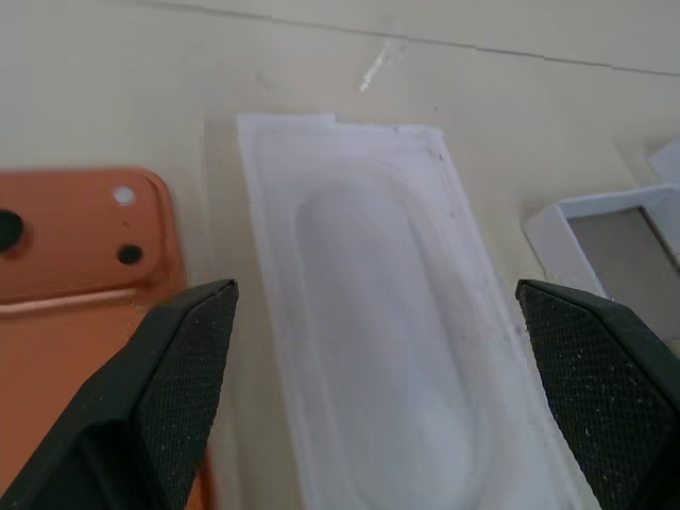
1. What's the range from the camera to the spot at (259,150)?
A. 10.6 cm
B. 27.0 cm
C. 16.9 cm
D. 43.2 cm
C.
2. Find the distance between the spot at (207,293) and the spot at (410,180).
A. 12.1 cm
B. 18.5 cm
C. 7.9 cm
A.
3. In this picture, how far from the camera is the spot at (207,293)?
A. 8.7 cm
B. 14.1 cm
A.
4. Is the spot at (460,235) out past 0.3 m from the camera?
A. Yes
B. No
B.
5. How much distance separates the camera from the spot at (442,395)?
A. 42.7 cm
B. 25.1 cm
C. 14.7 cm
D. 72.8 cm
C.
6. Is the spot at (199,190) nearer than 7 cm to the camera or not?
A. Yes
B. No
B.
